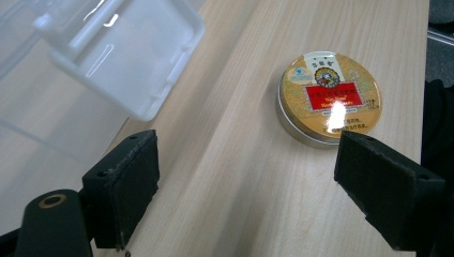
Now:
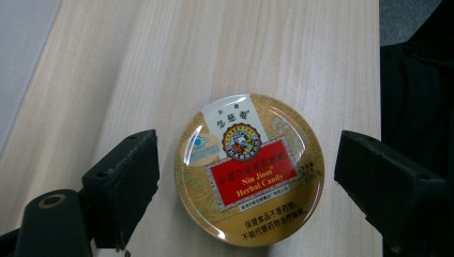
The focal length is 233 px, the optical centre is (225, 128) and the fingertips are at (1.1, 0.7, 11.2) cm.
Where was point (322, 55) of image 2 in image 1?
[381, 53]
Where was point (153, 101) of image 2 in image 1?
[262, 54]
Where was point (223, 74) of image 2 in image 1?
[309, 50]
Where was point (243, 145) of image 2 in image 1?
[328, 80]
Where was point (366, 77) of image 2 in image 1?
[414, 72]
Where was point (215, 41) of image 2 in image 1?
[307, 29]
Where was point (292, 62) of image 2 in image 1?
[359, 52]
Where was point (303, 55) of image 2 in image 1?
[367, 49]
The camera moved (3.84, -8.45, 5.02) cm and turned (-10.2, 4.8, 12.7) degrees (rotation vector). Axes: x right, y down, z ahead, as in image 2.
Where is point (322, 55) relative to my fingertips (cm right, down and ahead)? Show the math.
In image 1: (381, 53)
Lens distortion: small
Without the rotation = (381, 53) rotated by (10.2, -4.8, -12.7) degrees = (341, -23)
Disparity in y = -23 - 55 = -78 px
Pixels from centre = -23 - 128 = -151 px
Depth = (focal length * move down - pixels from centre * move ahead) / disparity = (233 * (-8.45) - (-151) * 5.02) / (-78) = (-1968.85 - (-758.02)) / (-78) = -1210.83 / (-78) = 15.5 cm
Right of the camera = (x - centre x) * depth / focal length = (322 - 225) * 15.5 / 233 = 6.5 cm
Down from the camera = (y - centre y) * depth / focal length = (55 - 128) * 15.5 / 233 = -4.9 cm
From the fingertips = (right, down, depth) - fingertips = (6.5, -4.9, 15.5) - (1.1, 0.7, 11.2) = (5.4, -5.6, 4.3) cm
Is that point where the fingertips would close? no
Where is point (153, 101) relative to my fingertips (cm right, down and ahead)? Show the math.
In image 1: (262, 54)
Lens distortion: small
Without the rotation = (262, 54) rotated by (10.2, -4.8, -12.7) degrees = (221, 1)
Disparity in y = 1 - 101 = -100 px
Pixels from centre = 1 - 128 = -127 px
Depth = (focal length * move down - pixels from centre * move ahead) / disparity = (233 * (-8.45) - (-127) * 5.02) / (-100) = (-1968.85 - (-637.54)) / (-100) = -1331.31 / (-100) = 13.3 cm
Right of the camera = (x - centre x) * depth / focal length = (153 - 225) * 13.3 / 233 = -4.1 cm
Down from the camera = (y - centre y) * depth / focal length = (101 - 128) * 13.3 / 233 = -1.5 cm
From the fingertips = (right, down, depth) - fingertips = (-4.1, -1.5, 13.3) - (1.1, 0.7, 11.2) = (-5.2, -2.2, 2.1) cm
Is that point where the fingertips would close? no
